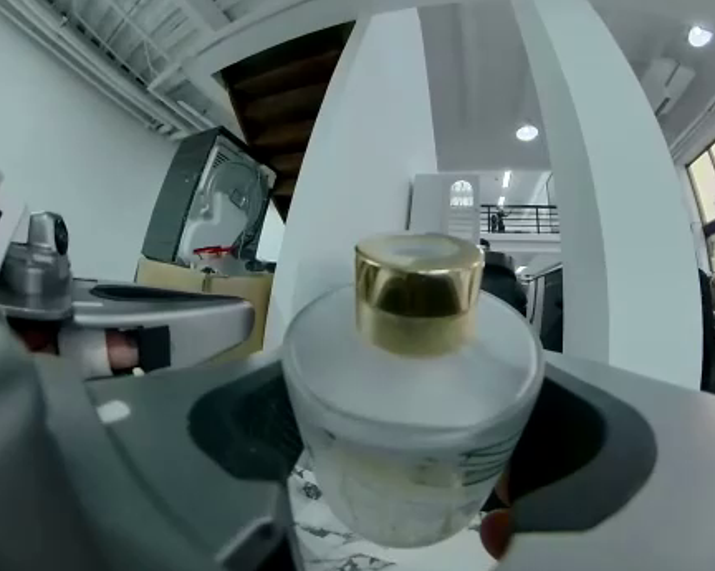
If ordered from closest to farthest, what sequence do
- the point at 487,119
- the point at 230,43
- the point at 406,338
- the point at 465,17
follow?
1. the point at 406,338
2. the point at 230,43
3. the point at 465,17
4. the point at 487,119

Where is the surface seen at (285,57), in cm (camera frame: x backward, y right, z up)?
(-143.1, -65.3, 166.1)

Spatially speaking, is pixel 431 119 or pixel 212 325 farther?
pixel 431 119

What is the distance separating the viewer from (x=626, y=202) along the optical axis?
0.875 ft

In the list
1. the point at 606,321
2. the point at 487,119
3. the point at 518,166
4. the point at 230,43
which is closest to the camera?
the point at 606,321

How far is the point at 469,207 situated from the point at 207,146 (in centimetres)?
180.0

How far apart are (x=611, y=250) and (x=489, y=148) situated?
6.37 m

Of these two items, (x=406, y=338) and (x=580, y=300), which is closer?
(x=406, y=338)

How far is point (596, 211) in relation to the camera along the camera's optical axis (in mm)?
302

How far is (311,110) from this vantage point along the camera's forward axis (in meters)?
1.75

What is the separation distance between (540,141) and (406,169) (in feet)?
17.00

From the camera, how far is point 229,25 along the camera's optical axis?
1081mm

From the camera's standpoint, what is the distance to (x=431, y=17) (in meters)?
2.59

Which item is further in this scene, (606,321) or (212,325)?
(606,321)

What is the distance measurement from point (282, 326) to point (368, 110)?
1070 millimetres

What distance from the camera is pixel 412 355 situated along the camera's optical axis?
0.06m

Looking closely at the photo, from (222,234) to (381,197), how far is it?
975 mm

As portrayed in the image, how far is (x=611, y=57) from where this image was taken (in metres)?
0.24

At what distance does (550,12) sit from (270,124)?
7.493 feet

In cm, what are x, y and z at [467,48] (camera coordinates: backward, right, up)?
(-293.2, 180.8, 422.6)

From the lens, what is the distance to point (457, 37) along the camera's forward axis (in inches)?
109.74

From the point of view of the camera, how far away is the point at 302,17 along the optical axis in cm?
97.8

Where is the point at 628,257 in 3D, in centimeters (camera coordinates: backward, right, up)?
(-26.8, 44.2, 2.0)
